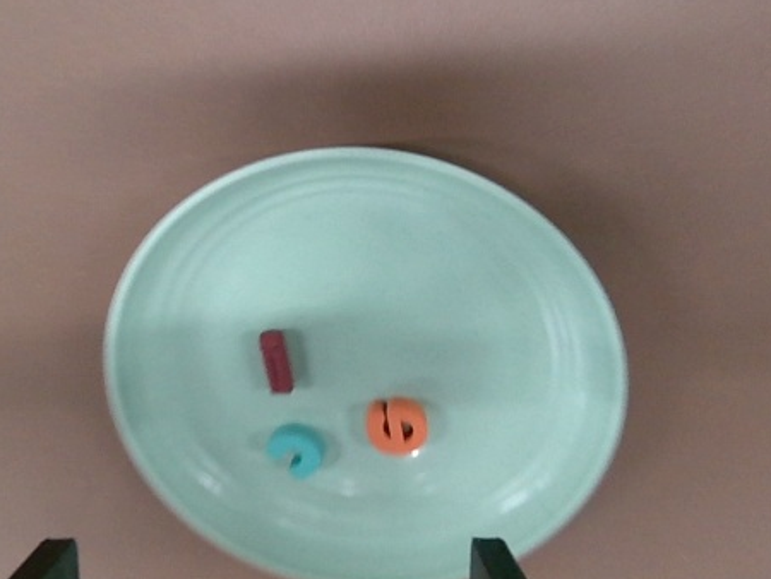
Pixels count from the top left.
TCP to the green plate at (410, 278) along tool axis	9.3 centimetres
TCP line-up move for the green plate at (410, 278)	Right 4.5 centimetres, up 6.3 centimetres
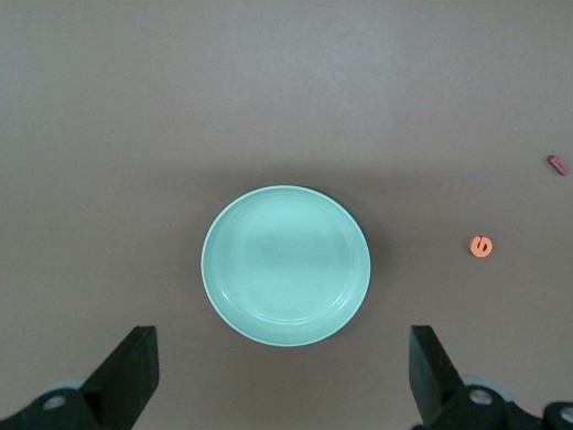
TCP to the green plate at (284, 261) along tool axis	34.7 centimetres
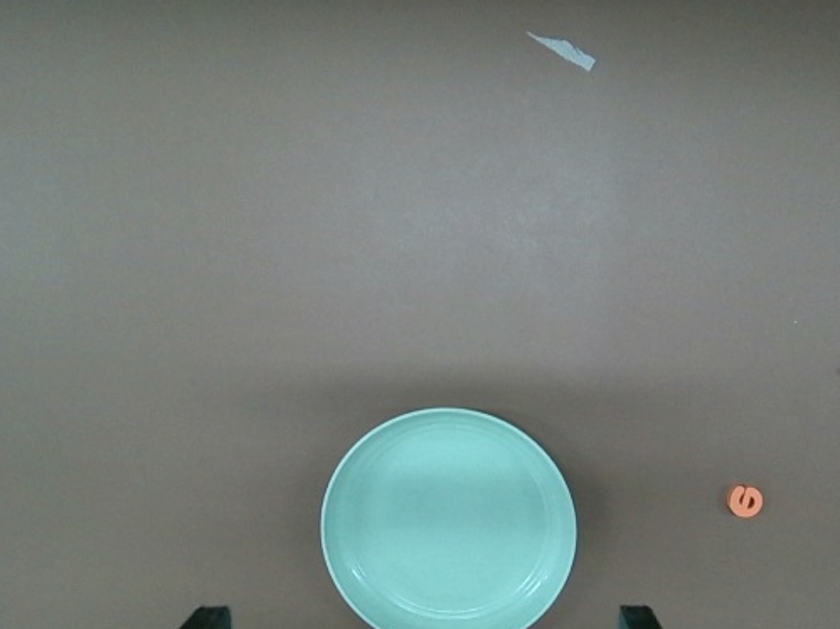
TCP to the green plate at (450, 513) along tool axis	35.1 centimetres
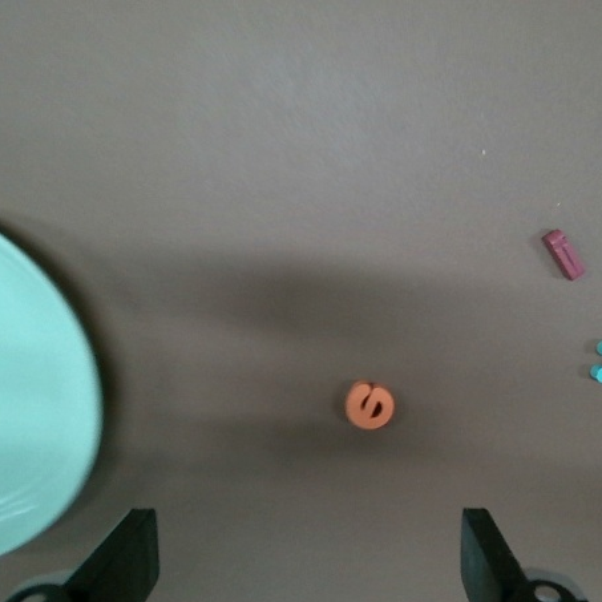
TCP to the green plate at (7, 379) along tool axis	10.5 centimetres
